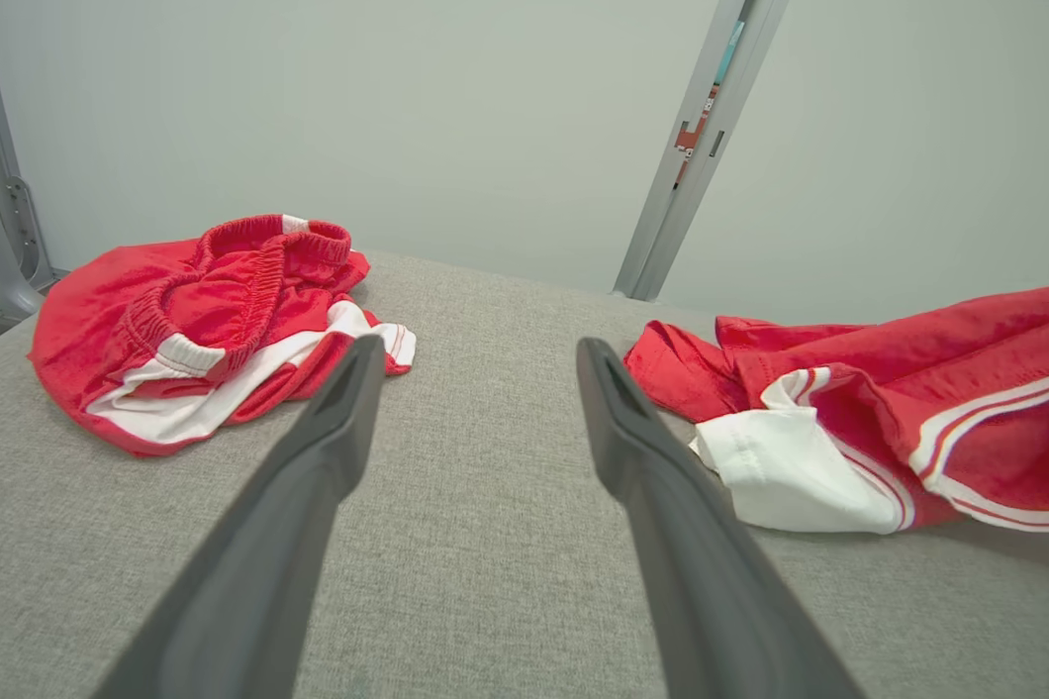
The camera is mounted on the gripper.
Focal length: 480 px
How wide is the garment @ (242, 353) from the gripper's point of view (cm)? A rough figure will do. Don't use digits.
eighteen centimetres
distance from camera to the garment @ (242, 353) (cm)? A rough figure will do. Don't use digits.
twenty-three centimetres
